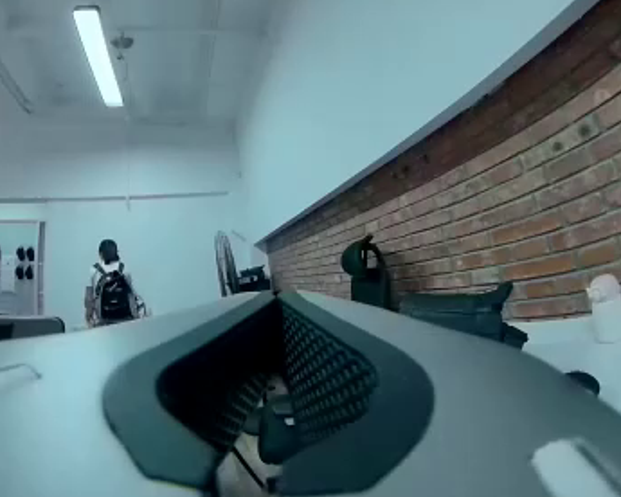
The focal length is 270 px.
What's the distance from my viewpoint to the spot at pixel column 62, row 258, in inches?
Maybe 94 in.
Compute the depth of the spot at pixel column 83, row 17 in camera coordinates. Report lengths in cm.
It's roughly 100 cm from the lens.
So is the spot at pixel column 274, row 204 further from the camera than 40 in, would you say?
Yes.
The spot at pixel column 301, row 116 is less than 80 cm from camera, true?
No.
